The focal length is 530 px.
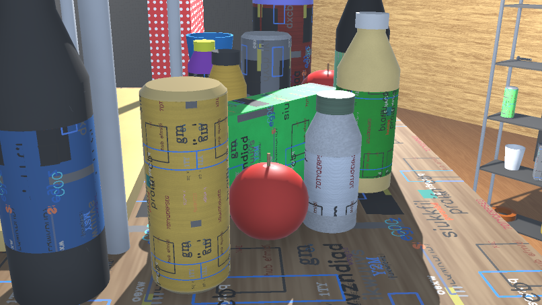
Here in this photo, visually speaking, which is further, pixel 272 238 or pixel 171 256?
pixel 272 238

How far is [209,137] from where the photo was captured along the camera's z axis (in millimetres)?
309

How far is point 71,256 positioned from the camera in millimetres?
319

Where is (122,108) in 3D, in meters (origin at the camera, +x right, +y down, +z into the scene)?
(-0.205, -0.060, 0.727)

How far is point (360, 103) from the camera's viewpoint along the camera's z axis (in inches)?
18.67

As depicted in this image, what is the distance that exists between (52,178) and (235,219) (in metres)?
0.142

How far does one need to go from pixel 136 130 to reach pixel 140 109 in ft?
1.069

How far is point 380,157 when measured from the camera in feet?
1.614

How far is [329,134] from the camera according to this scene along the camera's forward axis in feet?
1.312

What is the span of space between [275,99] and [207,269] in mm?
196

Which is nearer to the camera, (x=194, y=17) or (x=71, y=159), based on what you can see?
(x=71, y=159)

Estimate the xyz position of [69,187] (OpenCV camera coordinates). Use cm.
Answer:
(-11.7, 2.0, 30.7)

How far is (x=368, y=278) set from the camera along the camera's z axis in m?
0.361

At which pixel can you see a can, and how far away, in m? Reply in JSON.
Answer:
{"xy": [187, 182], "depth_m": 0.312}

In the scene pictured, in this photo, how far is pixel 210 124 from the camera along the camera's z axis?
307 millimetres

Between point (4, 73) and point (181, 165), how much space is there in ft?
0.346

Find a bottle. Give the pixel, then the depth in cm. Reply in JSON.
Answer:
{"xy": [373, 96], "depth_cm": 47.0}

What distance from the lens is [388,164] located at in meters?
0.502

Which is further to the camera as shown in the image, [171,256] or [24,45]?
[171,256]
